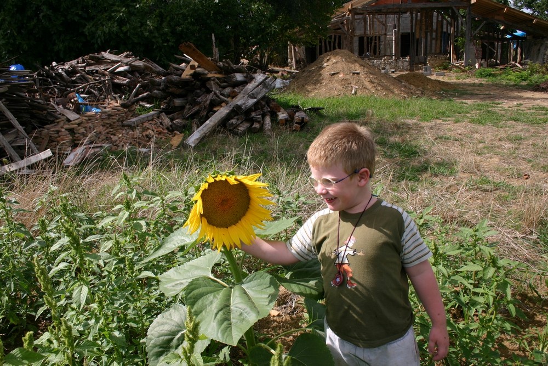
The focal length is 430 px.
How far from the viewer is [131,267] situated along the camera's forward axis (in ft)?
7.04

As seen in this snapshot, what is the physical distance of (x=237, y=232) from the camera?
1833 millimetres

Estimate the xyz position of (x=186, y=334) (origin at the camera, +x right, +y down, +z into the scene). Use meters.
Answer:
(-0.24, 0.41, 1.16)

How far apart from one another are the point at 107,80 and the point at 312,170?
10469 millimetres

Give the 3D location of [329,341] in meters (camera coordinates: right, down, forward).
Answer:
(0.26, 0.75, 2.03)

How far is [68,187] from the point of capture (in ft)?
14.9

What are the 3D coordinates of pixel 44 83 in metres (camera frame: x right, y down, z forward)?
(-5.96, -2.58, 11.12)

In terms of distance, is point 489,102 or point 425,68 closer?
point 489,102

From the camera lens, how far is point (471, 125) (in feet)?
31.8

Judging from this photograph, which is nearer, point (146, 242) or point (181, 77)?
point (146, 242)

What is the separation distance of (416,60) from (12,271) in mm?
27342

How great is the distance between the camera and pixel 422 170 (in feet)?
20.5

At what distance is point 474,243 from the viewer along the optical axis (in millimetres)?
2746

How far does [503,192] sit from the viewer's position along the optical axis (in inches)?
206

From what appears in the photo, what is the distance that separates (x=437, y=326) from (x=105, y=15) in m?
16.7

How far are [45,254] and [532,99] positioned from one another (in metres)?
15.6

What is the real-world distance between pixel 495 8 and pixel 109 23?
20471mm

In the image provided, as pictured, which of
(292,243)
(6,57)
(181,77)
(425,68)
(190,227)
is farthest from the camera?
(425,68)

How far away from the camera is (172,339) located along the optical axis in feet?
6.41

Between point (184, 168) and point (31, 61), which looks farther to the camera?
point (31, 61)

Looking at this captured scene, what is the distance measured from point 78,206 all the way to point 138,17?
44.3 ft

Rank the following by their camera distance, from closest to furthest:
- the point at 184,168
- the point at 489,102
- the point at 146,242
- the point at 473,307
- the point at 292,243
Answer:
the point at 292,243
the point at 473,307
the point at 146,242
the point at 184,168
the point at 489,102

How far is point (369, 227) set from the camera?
1.86 meters
